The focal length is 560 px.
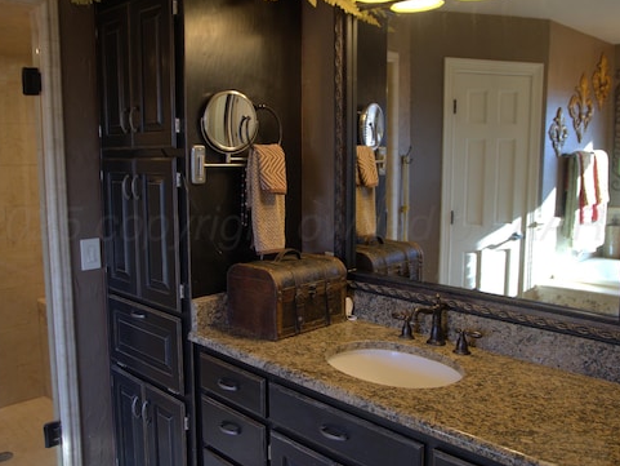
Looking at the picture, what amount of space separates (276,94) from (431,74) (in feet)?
1.97

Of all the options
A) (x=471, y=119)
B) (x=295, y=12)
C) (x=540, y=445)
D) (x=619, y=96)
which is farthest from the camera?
(x=295, y=12)

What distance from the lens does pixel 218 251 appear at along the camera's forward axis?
209 centimetres

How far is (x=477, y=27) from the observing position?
185cm

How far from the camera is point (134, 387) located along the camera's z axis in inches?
91.5

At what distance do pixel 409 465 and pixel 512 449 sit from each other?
29 cm

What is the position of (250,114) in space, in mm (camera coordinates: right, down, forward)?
(-224, -445, 2097)

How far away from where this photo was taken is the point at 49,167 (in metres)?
2.21

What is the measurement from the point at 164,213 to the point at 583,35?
4.75ft

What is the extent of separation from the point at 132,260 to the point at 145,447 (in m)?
0.78

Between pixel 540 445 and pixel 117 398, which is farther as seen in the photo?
pixel 117 398

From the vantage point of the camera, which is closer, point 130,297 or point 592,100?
point 592,100

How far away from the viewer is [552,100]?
1697 mm

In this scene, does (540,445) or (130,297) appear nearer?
(540,445)

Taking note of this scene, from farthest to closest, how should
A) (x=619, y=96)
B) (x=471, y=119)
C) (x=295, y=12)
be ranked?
(x=295, y=12)
(x=471, y=119)
(x=619, y=96)

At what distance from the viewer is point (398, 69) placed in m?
2.08

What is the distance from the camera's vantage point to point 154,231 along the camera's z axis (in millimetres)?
2111

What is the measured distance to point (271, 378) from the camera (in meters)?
1.75

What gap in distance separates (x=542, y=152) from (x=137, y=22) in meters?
1.48

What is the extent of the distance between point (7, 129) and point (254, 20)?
6.82 ft

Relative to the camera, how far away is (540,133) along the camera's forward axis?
1.74 metres

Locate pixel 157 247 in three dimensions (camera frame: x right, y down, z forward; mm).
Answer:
(-577, 54, 2101)

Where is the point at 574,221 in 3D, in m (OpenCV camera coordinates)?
(0.77, -0.03, 1.69)
